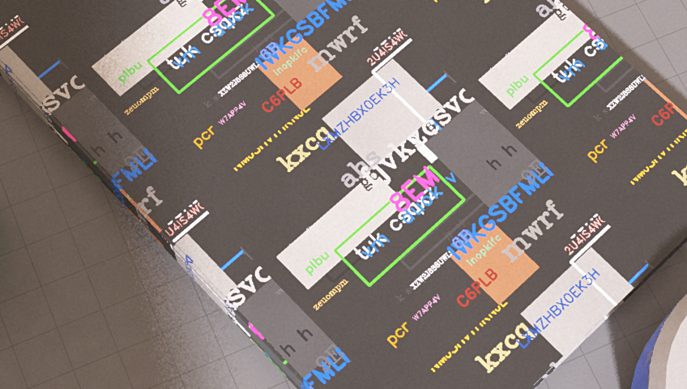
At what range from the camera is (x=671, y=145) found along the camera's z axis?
1.506 ft

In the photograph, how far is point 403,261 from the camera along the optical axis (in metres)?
0.443

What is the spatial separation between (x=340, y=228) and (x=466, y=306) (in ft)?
0.150

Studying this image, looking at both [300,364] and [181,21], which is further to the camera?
[181,21]

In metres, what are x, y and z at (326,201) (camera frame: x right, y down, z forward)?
(-0.005, 0.002, 0.450)

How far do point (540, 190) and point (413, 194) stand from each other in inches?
1.58

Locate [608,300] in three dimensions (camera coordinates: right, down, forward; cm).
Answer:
(8.1, 3.2, 44.0)

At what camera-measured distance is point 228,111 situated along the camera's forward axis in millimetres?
460

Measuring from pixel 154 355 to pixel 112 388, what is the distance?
0.016m

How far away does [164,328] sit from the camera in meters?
0.450

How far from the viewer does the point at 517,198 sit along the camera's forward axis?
452 millimetres

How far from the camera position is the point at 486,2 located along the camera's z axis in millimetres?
476

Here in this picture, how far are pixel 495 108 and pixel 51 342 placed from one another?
15.9 cm

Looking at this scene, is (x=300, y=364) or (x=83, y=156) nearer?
(x=300, y=364)

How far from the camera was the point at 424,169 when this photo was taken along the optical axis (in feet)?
1.491

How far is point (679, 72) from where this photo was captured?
486mm

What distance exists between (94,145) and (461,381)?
137 millimetres

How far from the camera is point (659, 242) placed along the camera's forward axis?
1.467ft

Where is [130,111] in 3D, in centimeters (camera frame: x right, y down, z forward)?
(-6.8, -2.7, 46.0)

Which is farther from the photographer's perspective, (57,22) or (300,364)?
(57,22)

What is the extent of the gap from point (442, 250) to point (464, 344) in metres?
0.030
